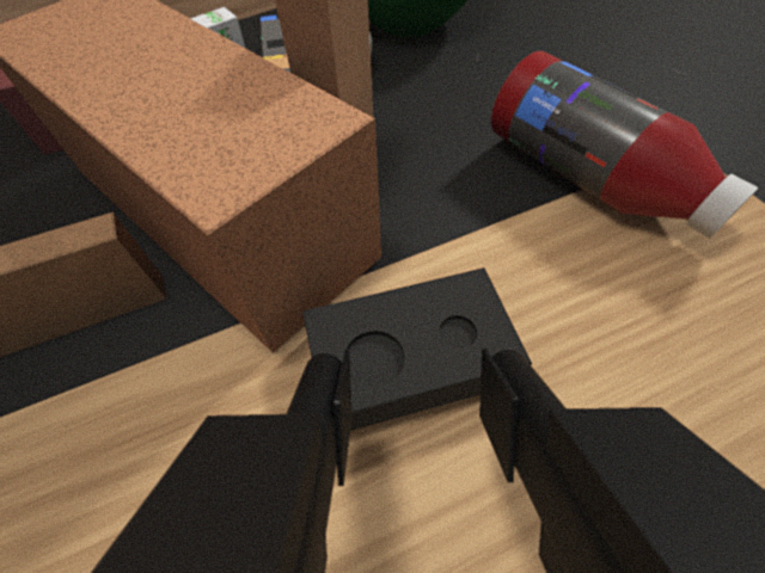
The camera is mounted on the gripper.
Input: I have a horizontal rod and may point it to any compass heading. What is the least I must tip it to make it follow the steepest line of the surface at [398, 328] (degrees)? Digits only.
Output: 0
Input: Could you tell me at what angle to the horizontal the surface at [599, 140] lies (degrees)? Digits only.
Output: 55
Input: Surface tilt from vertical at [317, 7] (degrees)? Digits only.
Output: 0
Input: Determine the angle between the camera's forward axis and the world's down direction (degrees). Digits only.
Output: 34
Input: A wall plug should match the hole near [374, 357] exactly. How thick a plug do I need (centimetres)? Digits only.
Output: 2.6
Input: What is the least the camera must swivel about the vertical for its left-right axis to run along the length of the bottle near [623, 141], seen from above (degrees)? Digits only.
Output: 50
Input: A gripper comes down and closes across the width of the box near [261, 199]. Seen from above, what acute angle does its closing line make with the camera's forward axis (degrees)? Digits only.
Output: 42
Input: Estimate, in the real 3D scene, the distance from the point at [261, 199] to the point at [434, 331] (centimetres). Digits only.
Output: 9.1
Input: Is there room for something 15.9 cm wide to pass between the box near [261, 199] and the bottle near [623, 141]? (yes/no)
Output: No.
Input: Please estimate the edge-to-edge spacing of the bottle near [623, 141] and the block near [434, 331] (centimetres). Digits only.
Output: 8.8
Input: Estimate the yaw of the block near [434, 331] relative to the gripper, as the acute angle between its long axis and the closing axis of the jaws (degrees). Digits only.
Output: 14
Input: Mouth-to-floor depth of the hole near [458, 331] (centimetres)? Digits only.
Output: 0.3
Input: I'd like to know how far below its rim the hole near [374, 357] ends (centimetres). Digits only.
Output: 0.4
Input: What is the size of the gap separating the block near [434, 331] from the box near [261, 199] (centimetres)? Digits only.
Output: 0.6
